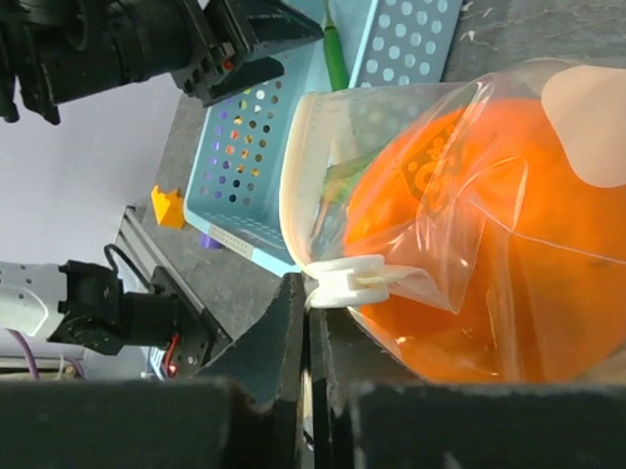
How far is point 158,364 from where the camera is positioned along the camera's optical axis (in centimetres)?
69.3

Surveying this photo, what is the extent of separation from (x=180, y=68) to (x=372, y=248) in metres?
0.309

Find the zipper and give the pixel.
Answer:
(293, 188)

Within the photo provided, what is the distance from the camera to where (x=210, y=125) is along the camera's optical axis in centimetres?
50.5

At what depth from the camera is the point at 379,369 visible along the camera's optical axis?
84 millimetres

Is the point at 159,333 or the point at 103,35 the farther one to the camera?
the point at 159,333

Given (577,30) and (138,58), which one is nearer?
(577,30)

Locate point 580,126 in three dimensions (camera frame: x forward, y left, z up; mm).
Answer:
(142, -71, 29)

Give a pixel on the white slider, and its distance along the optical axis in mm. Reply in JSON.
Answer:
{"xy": [351, 282], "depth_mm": 121}

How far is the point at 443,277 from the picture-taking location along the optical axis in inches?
5.40

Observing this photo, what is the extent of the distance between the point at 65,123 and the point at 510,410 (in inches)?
34.54

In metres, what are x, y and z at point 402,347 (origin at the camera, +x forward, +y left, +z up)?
(0.139, -0.023, -0.029)

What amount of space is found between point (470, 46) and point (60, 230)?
719 millimetres

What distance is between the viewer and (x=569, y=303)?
13.8 cm

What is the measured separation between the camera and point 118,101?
831 mm

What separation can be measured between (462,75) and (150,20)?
0.216 metres

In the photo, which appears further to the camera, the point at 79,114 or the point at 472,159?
the point at 79,114

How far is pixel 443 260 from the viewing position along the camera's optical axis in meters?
0.137

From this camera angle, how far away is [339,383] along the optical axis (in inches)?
3.03
